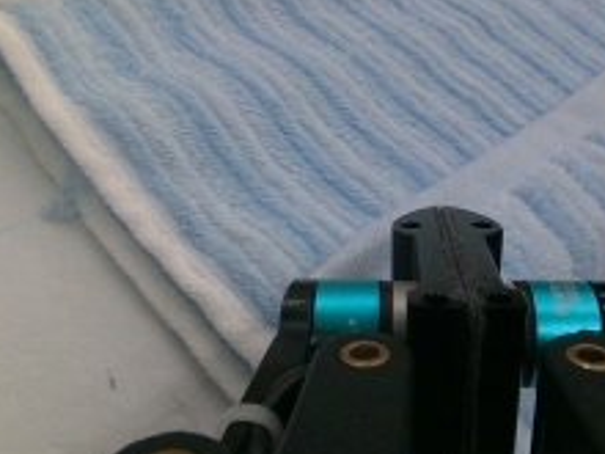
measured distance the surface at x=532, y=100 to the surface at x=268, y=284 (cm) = 11.6
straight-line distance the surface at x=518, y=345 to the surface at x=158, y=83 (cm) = 13.4
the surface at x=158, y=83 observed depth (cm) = 17.6
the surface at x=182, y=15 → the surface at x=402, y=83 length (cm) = 7.2
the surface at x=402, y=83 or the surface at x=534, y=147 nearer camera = surface at x=534, y=147
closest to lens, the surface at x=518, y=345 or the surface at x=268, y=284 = surface at x=518, y=345
